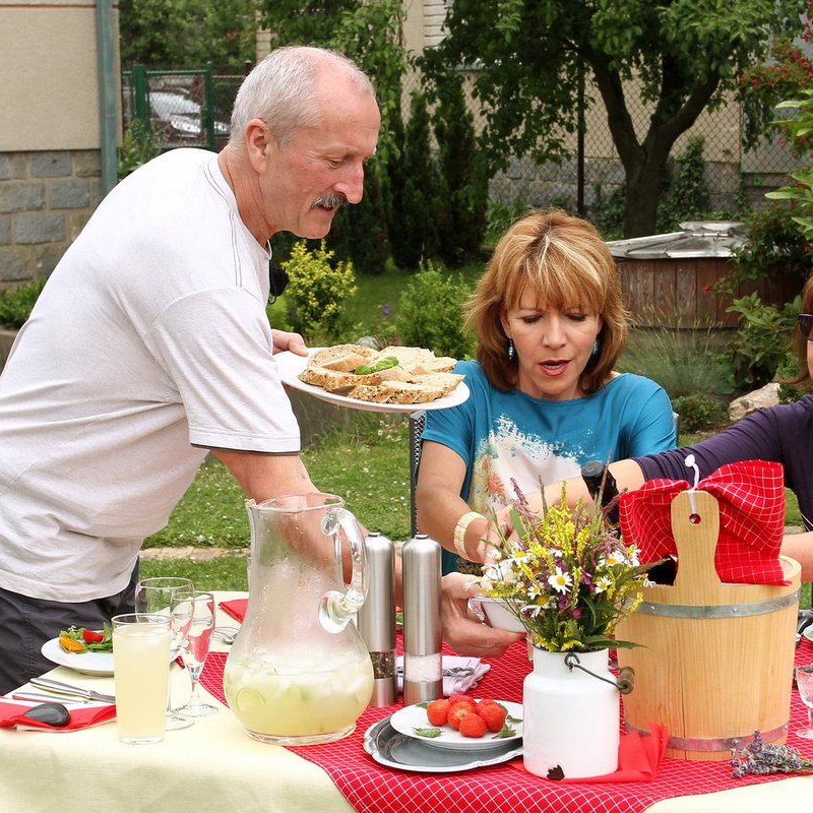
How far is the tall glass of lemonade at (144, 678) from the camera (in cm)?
207.8
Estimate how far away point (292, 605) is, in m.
2.057
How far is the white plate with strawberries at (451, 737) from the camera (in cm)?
209.6
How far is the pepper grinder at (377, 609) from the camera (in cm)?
228.3
